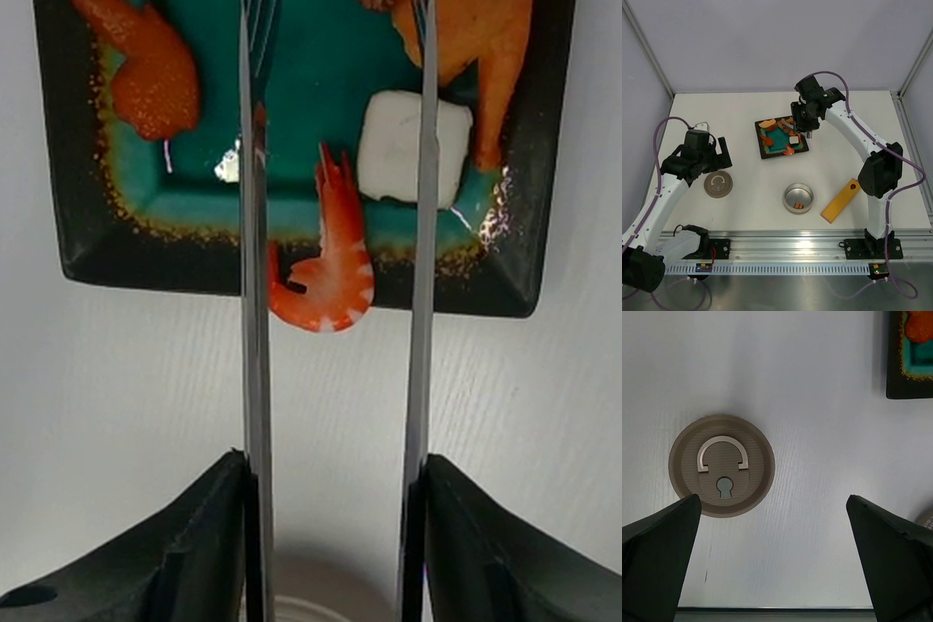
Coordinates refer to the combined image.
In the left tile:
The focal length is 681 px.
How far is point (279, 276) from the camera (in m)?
0.285
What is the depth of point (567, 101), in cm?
26.3
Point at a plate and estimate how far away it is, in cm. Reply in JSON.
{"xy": [179, 269], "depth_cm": 29.6}
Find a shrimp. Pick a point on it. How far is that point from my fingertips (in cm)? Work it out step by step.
Where the fingertips would meet: pixel (333, 465), depth ≈ 14.9 cm
Shrimp: pixel (326, 266), depth ≈ 27.4 cm
Forward = object depth - fingertip depth = 27.4 - 14.9 = 12.5 cm
Right of the fingertips ≈ -0.4 cm
Down from the fingertips ≈ -6.4 cm
Total distance = √(forward² + right² + down²) = √(12.5² + (-0.4)² + (-6.4)²) = 14.0 cm
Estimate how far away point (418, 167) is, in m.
0.247
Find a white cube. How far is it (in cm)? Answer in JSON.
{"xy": [414, 147], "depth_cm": 24.9}
